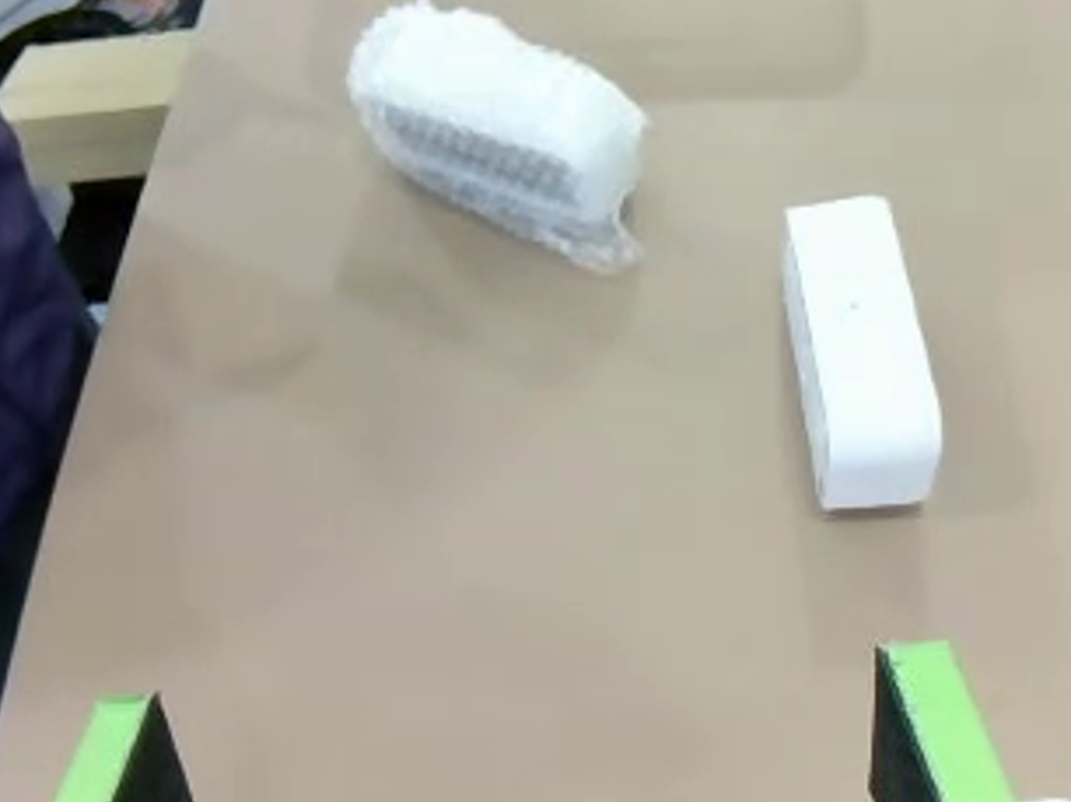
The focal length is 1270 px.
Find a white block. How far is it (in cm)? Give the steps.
Pixel: (855, 327)
Opposite edges: (836, 201), (887, 505)
Span in pixels = sqrt((887 - 836)**2 + (505 - 201)**2) = 308 px
Real span ~ 13.9 cm
Distance from the camera = focal length * real span / span in pixels = 1270 * 13.9 / 308 = 57.3 cm
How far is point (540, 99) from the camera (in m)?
0.604
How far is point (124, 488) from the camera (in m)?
0.604
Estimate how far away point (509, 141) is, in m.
0.606
